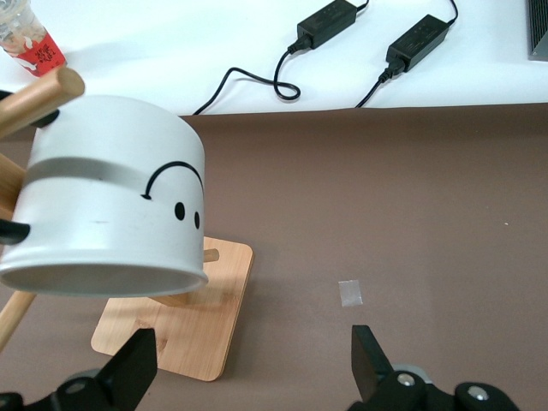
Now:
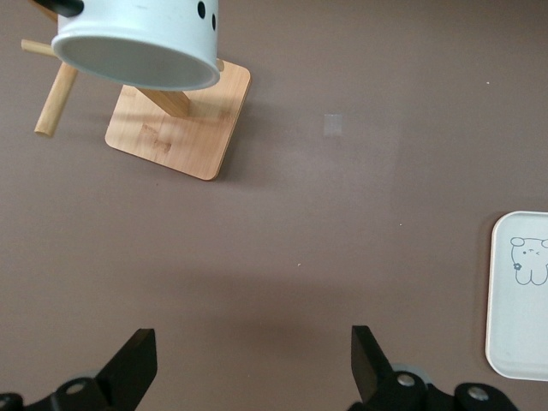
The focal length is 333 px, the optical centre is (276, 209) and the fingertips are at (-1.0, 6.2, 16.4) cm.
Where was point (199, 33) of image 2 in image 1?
[177, 237]
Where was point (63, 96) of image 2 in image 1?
[10, 325]
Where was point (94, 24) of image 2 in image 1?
[42, 250]
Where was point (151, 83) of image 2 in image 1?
[129, 292]
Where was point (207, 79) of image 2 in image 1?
[194, 282]
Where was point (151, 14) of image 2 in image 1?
[114, 228]
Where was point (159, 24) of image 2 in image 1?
[124, 238]
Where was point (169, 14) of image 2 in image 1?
[137, 224]
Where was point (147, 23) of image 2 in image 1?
[109, 239]
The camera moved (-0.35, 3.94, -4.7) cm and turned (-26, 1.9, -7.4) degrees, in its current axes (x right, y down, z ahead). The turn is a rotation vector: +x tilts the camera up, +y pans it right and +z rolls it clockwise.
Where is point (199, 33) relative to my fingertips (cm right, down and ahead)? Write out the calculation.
In image 1: (177, 237)
Lens distortion: small
Corrected for the turn = (177, 237) rotated by (26, -1.9, 7.4) degrees = (164, 64)
Parallax in x = 164 - 199 = -35 px
Pixels from centre = 164 - 276 = -112 px
Depth = (focal length * move right - pixels from centre * move ahead) / parallax = (333 * (-0.35) - (-112) * (-4.7)) / (-35) = (-116.55 - 526.4) / (-35) = -642.95 / (-35) = 18.4 cm
Right of the camera = (x - centre x) * depth / focal length = (199 - 276) * 18.4 / 333 = -4.3 cm
Down from the camera = (y - centre y) * depth / focal length = (33 - 209) * 18.4 / 333 = -9.7 cm
From the fingertips = (right, down, depth) - fingertips = (-4.3, -9.7, 18.4) - (-1.0, 6.2, 16.4) = (-3.3, -15.9, 2.0) cm
Is that point where the fingertips would close? no
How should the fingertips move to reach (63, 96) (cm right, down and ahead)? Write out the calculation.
In image 1: (10, 325)
Lens distortion: small
Corrected for the turn = (10, 325) rotated by (26, -1.9, 7.4) degrees = (-4, 135)
Parallax in x = -4 - 63 = -67 px
Pixels from centre = -4 - 276 = -280 px
Depth = (focal length * move right - pixels from centre * move ahead) / parallax = (333 * (-0.35) - (-280) * (-4.7)) / (-67) = (-116.55 - 1316) / (-67) = -1432.55 / (-67) = 21.4 cm
Right of the camera ~ -13.8 cm
Down from the camera ~ -7.4 cm
From the fingertips = (right, down, depth) - fingertips = (-13.8, -7.4, 21.4) - (-1.0, 6.2, 16.4) = (-12.8, -13.6, 5.0) cm
Is that point where the fingertips would close? no
